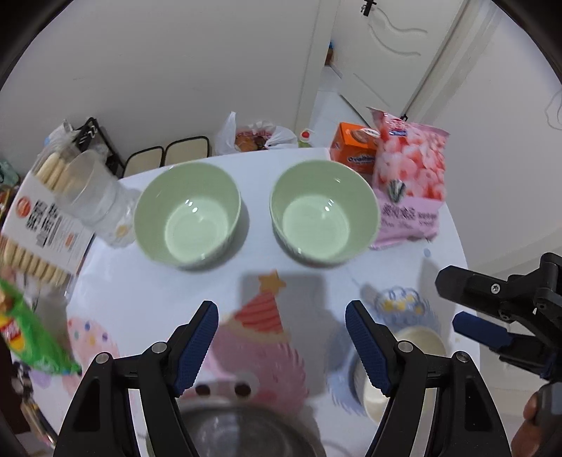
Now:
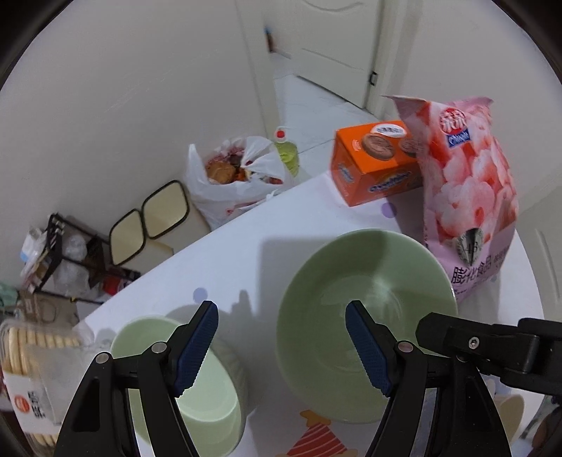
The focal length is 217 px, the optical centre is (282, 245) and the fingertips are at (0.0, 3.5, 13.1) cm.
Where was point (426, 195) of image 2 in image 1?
[375, 161]
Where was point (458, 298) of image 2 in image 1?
[386, 227]
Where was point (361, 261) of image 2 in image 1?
[321, 185]
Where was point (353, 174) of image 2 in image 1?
[340, 145]
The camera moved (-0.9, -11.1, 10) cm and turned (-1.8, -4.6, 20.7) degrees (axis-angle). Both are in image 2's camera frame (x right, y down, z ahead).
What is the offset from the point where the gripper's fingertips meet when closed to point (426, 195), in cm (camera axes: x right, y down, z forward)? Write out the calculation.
Match in image 1: (375, 161)
Lens distortion: too large to triangulate
Depth ≈ 12.3 cm
Right of the camera ≈ 9.9 cm
Down from the camera ≈ -3.4 cm
Offset = (right, down, depth) − fingertips = (9.9, -3.4, 12.3) − (0.0, 3.5, 13.1) = (9.9, -6.9, -0.8) cm
Would closing now pinch that exact spot? no
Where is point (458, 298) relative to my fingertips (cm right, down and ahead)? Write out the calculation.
Match in image 1: (386, 227)
Lens distortion: too large to triangulate
Depth ≈ 12.1 cm
Right of the camera ≈ 13.5 cm
Down from the camera ≈ 4.0 cm
Offset = (right, down, depth) − fingertips = (13.5, 4.0, 12.1) − (0.0, 3.5, 13.1) = (13.5, 0.5, -1.0) cm
Would closing now pinch that exact spot? no
